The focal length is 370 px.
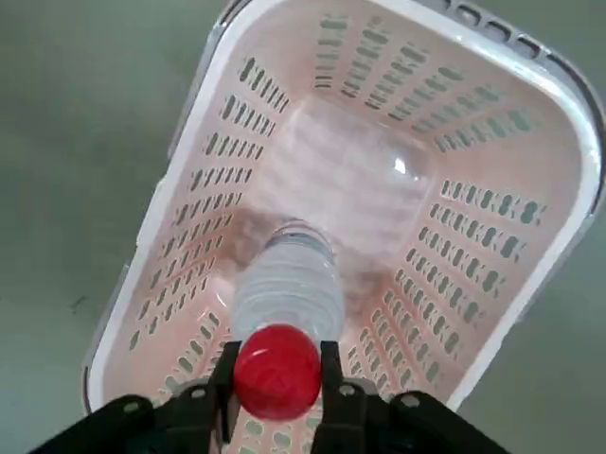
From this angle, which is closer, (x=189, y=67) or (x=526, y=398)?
(x=189, y=67)

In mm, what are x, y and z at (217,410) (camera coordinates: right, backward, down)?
(-26, -107, 54)

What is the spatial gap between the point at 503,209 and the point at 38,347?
0.469 m

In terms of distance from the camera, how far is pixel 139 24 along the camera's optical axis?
32.9cm

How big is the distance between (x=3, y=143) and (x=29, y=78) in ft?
0.226

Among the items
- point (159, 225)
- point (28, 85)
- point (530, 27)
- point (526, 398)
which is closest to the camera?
point (159, 225)

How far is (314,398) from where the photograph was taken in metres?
0.131

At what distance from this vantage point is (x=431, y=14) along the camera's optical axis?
0.161 m

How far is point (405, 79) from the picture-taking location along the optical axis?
223 millimetres

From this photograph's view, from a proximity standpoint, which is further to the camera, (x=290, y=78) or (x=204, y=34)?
(x=204, y=34)

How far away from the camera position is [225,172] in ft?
0.860

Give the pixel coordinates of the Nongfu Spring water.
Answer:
(285,294)

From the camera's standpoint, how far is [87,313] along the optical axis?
0.386m

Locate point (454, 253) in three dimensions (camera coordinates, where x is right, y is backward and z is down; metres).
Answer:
(0.107, -0.260, 0.018)

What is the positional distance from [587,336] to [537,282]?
0.853ft

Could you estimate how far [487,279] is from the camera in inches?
8.45

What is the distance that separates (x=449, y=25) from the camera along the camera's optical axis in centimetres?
16.2

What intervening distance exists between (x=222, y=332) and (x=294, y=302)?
0.625ft
